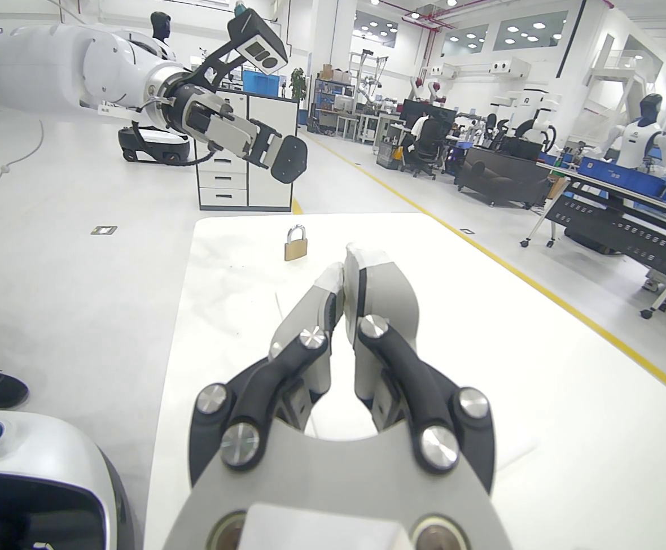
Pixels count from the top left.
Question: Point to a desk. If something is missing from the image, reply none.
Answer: <474, 372>

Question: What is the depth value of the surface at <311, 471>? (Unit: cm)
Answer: 5 centimetres.

